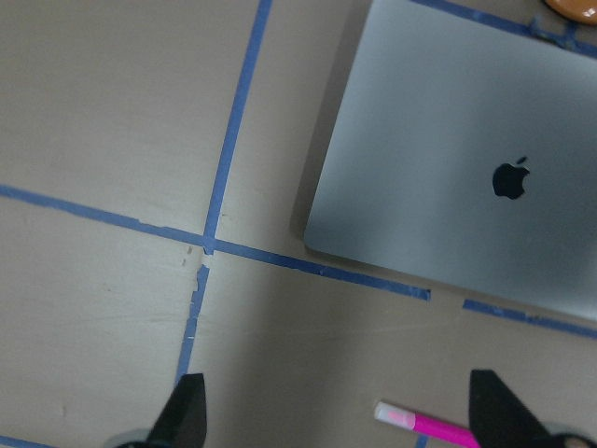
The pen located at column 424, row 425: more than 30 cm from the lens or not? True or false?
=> True
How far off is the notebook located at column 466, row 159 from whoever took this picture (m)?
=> Approx. 0.364 m
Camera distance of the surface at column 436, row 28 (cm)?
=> Approx. 34.5 cm
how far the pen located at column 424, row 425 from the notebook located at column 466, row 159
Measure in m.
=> Approx. 0.250 m
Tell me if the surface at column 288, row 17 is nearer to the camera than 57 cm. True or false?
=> True
